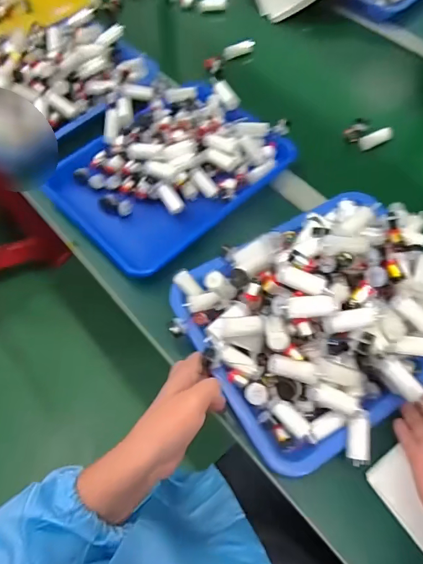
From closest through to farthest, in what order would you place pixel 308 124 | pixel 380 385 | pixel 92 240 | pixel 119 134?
pixel 380 385, pixel 92 240, pixel 119 134, pixel 308 124

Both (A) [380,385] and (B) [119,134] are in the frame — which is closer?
(A) [380,385]

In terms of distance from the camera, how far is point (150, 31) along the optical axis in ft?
4.949

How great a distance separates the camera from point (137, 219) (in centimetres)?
63.4

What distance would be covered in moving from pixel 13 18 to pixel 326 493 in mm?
1077

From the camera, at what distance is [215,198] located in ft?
2.046

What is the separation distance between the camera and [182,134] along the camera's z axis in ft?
1.993

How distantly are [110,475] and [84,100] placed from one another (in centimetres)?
60.8

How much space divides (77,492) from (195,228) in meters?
0.380

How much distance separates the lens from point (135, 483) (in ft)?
1.215

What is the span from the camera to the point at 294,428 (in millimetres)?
431

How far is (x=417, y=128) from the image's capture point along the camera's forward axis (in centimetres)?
88.5

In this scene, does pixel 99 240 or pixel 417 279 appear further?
pixel 99 240

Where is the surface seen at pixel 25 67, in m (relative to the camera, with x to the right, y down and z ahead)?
(-0.307, -0.355, 0.686)

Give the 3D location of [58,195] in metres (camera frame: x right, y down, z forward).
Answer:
(-0.225, -0.127, 0.612)

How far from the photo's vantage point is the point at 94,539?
0.342m

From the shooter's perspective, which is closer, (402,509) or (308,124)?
(402,509)

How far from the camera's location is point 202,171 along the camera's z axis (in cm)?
62.1

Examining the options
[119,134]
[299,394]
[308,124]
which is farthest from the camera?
[308,124]

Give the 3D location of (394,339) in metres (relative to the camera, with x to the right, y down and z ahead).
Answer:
(0.192, 0.061, 0.436)

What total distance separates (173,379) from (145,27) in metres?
1.476

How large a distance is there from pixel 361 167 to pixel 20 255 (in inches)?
47.31
